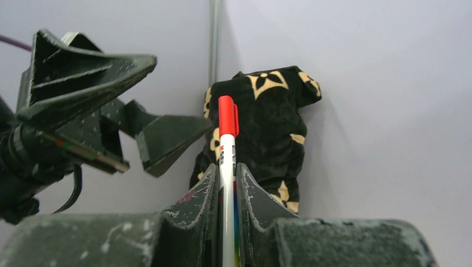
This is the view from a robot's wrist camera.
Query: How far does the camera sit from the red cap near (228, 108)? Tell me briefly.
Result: Maybe 17.8 centimetres.
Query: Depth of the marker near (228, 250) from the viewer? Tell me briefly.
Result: Depth: 10.3 centimetres.
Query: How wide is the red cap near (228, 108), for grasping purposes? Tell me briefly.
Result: roughly 1.4 centimetres
